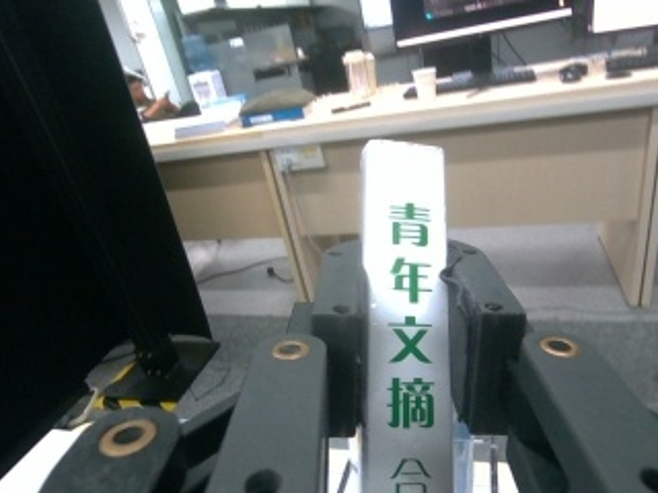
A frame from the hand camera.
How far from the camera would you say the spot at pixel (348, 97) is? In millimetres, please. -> Estimated at 1749 mm.
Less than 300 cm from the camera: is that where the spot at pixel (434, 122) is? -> yes
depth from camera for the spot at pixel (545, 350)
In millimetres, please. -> 66 mm, roughly.
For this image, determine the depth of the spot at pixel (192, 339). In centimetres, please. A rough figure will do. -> Looks like 170 cm.
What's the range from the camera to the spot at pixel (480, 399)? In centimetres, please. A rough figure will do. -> Its depth is about 8 cm.
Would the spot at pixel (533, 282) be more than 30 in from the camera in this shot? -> yes
